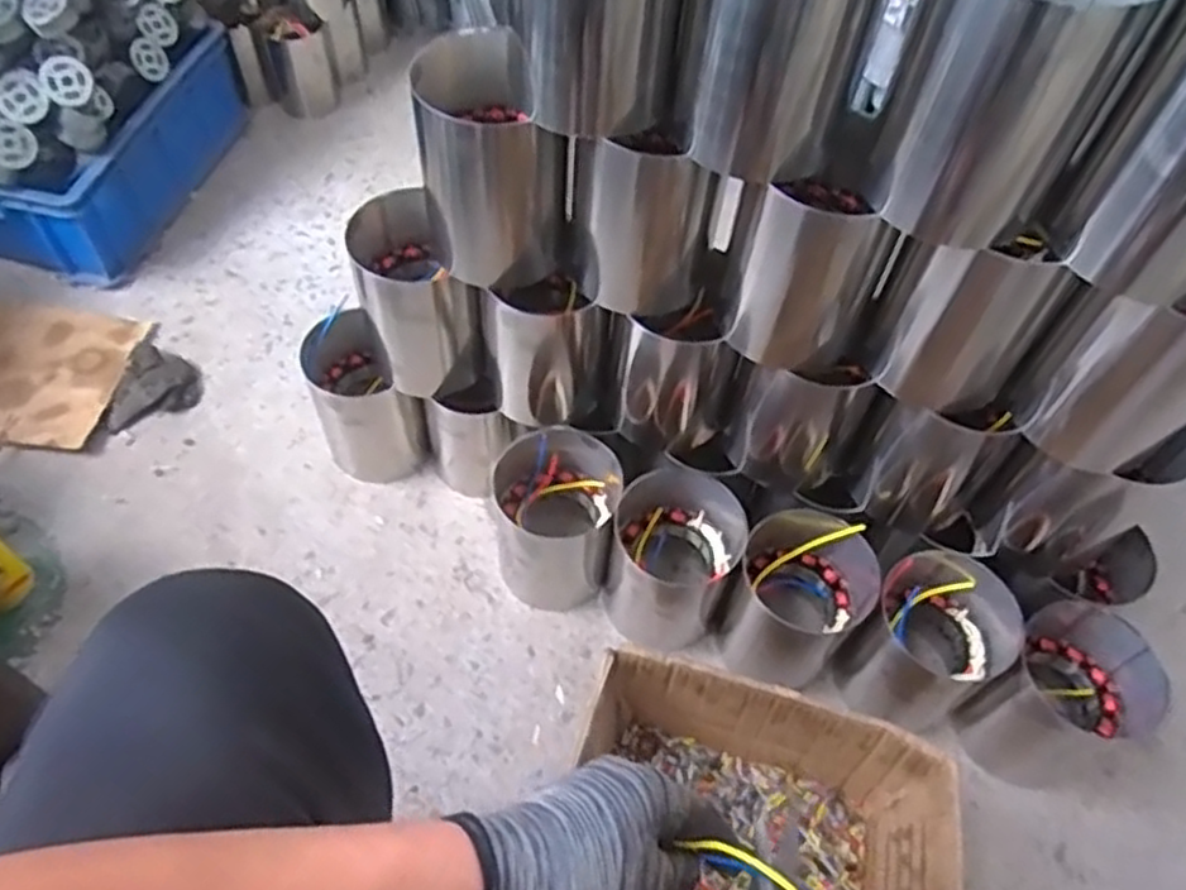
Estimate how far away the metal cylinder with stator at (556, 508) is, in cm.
88.6
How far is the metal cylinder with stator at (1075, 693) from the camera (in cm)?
81.8
